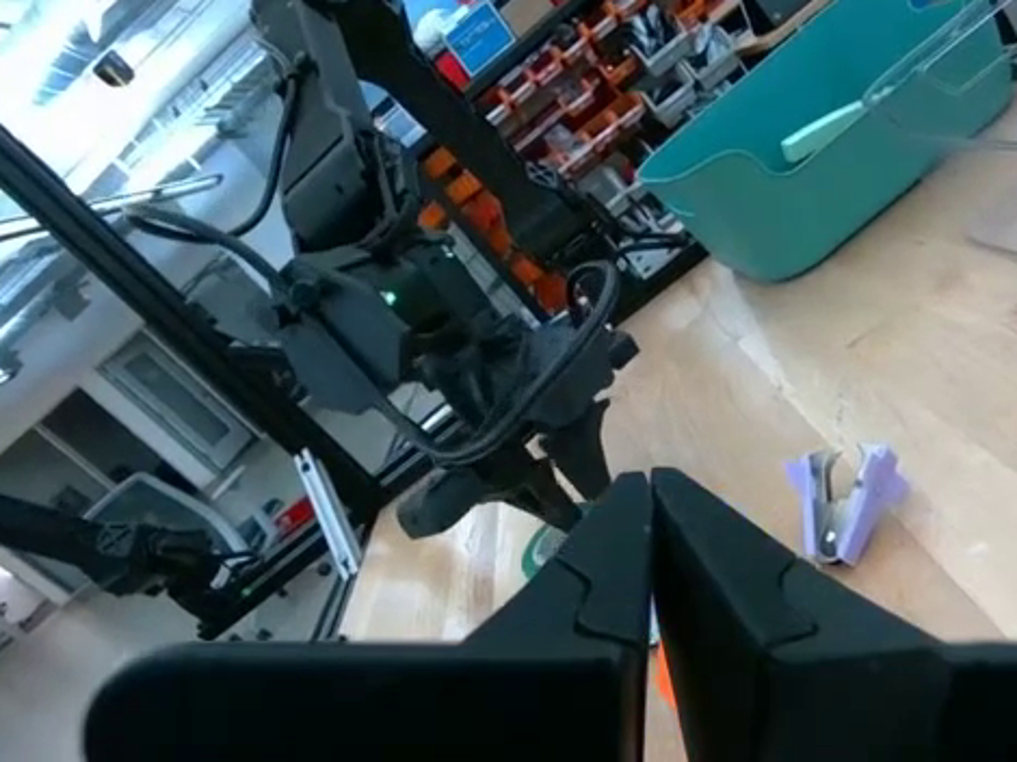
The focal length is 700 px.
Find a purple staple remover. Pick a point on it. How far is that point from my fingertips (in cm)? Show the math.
Where the fingertips would meet: at (645, 498), depth ≈ 10.9 cm
Purple staple remover: at (840, 520), depth ≈ 30.4 cm
Ahead = object depth - fingertip depth = 30.4 - 10.9 = 19.5 cm
Right of the fingertips ≈ 10.3 cm
Down from the fingertips ≈ 4.3 cm
Distance = √(ahead² + right² + down²) = √(19.5² + 10.3² + 4.3²) = 22.5 cm
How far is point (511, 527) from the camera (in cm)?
54.3
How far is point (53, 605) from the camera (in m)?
3.857
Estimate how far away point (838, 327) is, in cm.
45.2
